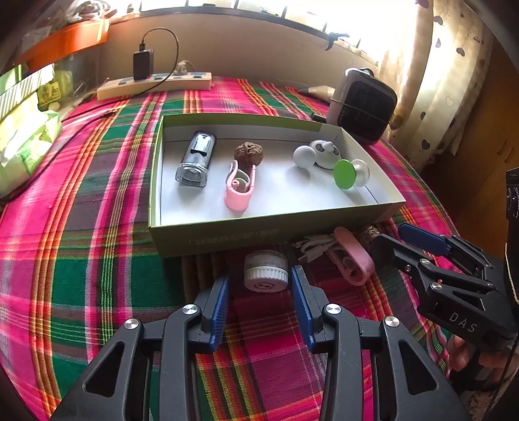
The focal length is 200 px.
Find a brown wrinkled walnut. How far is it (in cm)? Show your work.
Position in the image: (247, 154)
Edges: (238, 163), (261, 146)
Size in the image = sqrt((261 - 238)**2 + (163 - 146)**2) = 29 px
Actual size ~ 2.7 cm
Distance = focal length * actual size / size in the image = 200 * 2.7 / 29 = 18.6 cm
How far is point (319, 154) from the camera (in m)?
0.222
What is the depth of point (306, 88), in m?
0.454
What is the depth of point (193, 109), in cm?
25.7
